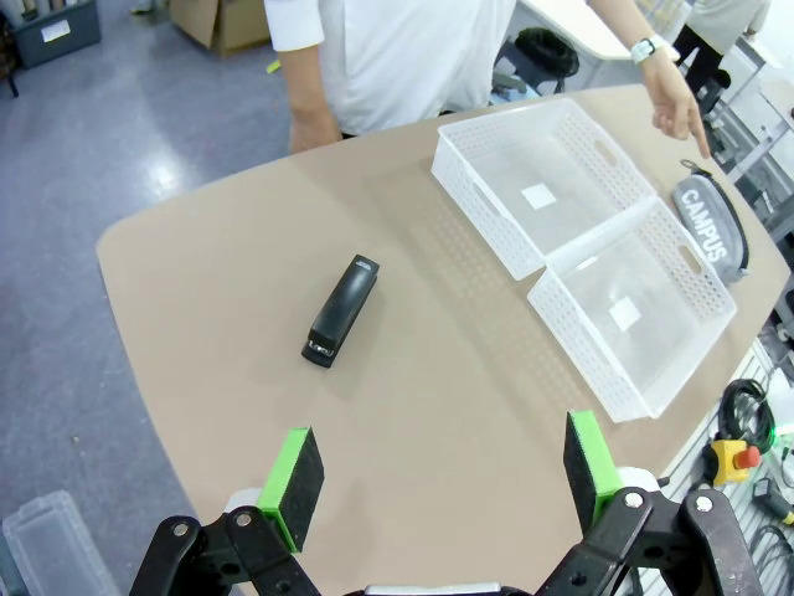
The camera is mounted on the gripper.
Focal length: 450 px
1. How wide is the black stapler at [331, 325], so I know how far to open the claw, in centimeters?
3.1 centimeters.
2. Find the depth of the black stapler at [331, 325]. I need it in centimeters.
40.9 centimeters.
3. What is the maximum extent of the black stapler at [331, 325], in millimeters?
119 millimeters.
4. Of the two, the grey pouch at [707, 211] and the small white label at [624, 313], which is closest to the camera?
The small white label.
